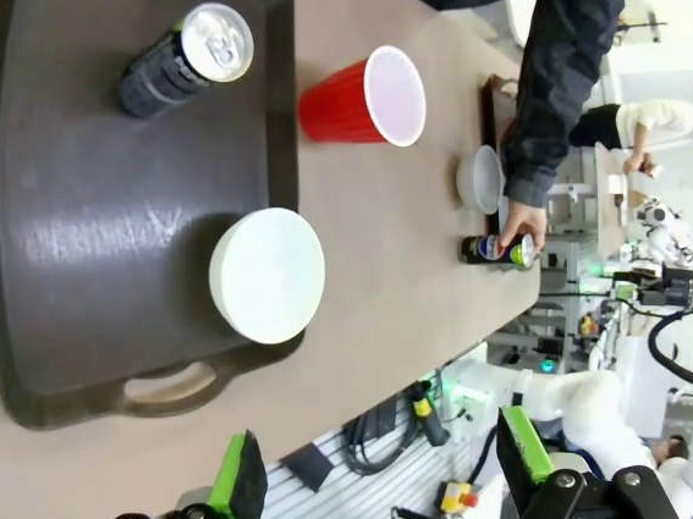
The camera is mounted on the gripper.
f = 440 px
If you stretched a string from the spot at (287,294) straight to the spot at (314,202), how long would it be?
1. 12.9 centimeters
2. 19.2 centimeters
1
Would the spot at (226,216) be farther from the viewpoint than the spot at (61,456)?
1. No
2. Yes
2
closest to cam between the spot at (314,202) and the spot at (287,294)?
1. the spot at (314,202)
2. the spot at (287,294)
2
